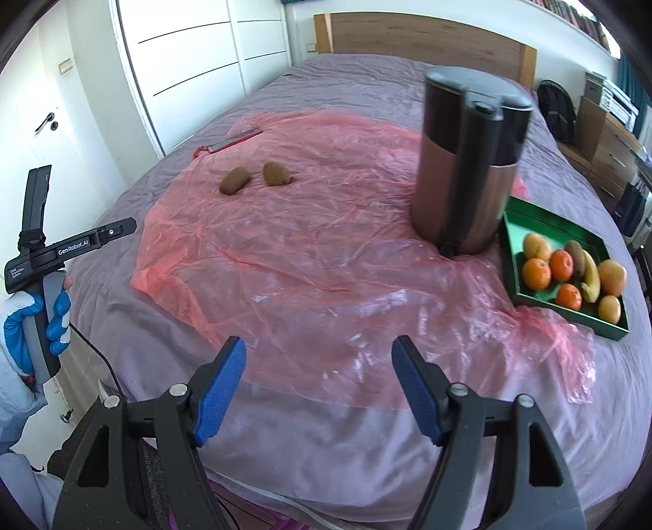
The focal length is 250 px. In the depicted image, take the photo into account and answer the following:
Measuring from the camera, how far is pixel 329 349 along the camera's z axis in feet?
0.797

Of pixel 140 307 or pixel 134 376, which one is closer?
pixel 134 376

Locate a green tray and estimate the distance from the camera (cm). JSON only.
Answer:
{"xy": [530, 216], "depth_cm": 33.0}

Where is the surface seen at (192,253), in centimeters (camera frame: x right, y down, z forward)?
(-19.1, -3.1, 35.1)

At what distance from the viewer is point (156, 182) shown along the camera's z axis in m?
0.540

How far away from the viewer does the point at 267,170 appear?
44.2cm

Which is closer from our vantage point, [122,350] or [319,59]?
[122,350]

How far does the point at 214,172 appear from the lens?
496 mm

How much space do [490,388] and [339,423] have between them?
0.155 metres

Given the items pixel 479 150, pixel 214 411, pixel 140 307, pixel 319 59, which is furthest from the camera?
pixel 319 59

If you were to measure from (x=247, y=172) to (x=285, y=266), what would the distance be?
26.6 cm

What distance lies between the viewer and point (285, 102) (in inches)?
31.06

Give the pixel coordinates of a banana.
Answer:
(591, 279)

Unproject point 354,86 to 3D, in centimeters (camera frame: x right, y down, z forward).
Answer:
(16.1, -82.9, 88.1)

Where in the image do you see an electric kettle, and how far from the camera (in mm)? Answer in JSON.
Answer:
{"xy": [469, 171], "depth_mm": 168}

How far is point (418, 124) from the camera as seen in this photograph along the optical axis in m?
0.570

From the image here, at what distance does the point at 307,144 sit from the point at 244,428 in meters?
0.530

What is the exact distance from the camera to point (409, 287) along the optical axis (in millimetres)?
280

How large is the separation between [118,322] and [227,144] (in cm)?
54.7

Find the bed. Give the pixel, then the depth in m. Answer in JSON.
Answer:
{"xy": [326, 461], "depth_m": 0.184}

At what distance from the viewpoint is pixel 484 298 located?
0.247 meters
